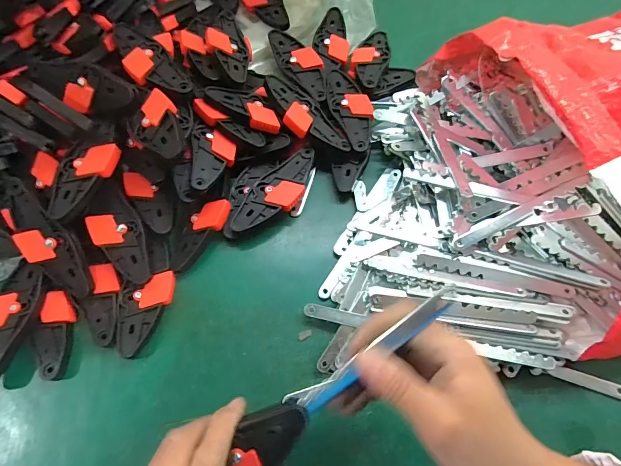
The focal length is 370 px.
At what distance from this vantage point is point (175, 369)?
0.346 meters

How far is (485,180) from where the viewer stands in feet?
1.264

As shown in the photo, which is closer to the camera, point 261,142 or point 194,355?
point 194,355

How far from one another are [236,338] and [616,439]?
35.4cm

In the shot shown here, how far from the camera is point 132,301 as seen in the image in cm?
36.3

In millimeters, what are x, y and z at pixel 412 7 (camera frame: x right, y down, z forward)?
(146, -321, 534)

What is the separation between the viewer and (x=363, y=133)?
16.47 inches

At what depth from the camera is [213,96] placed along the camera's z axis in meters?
0.400

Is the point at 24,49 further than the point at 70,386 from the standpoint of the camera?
Yes

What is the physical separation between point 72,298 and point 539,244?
456 mm

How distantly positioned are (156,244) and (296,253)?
0.479ft

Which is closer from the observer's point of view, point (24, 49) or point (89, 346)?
point (89, 346)

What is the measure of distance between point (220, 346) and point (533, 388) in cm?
29.5

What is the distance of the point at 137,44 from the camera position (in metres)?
0.402

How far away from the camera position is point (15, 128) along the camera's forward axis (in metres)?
0.353

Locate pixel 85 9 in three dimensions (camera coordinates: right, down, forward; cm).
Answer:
(-24.3, -24.2, 40.6)

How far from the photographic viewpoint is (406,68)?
48.3cm

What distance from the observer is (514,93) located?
0.402m

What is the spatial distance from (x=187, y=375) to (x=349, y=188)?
9.75 inches

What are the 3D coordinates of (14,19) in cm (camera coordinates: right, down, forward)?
(-32.2, -23.3, 40.8)

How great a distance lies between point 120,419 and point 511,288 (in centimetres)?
37.9
